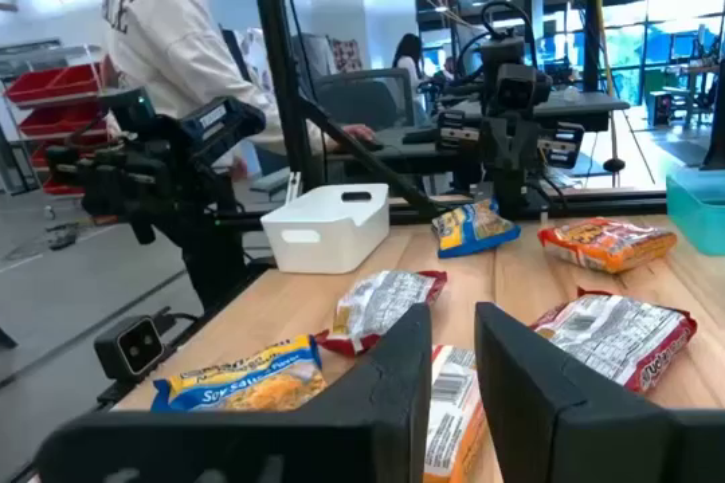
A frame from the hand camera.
Measure the gap from the fingertips to the orange snack packet at pixel (453, 362). I need it in meters.
0.240 m
